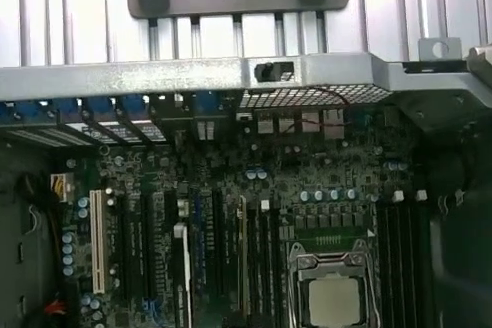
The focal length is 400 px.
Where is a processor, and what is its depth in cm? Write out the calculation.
Location: (334, 302)
Opposite edges: (309, 302), (359, 302)
Apparent size = 359 - 309 = 50 px
Real size: about 4.3 cm
Distance = focal length * real size / apparent size = 400 * 4.3 / 50 = 34.4 cm
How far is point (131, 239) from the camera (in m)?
0.341
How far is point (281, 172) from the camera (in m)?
0.349
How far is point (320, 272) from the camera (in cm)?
33.9
